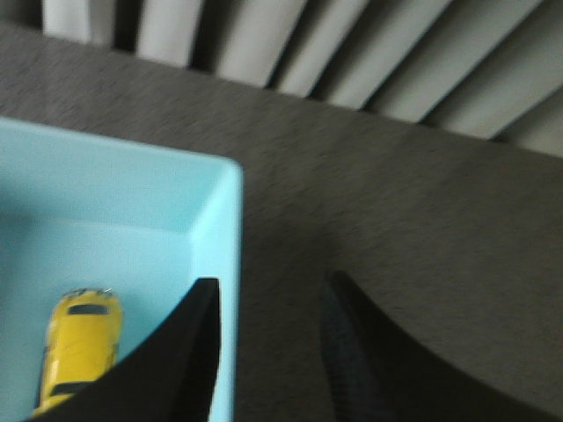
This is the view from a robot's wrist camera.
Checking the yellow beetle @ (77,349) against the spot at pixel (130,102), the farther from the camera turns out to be the spot at pixel (130,102).
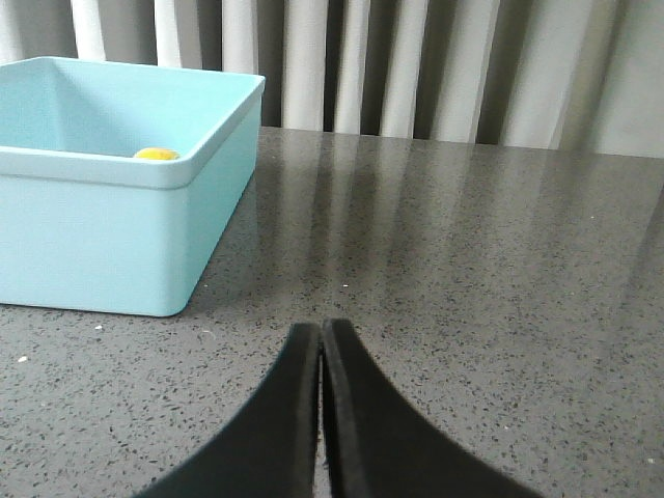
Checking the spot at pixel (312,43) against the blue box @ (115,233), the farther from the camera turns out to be the spot at pixel (312,43).
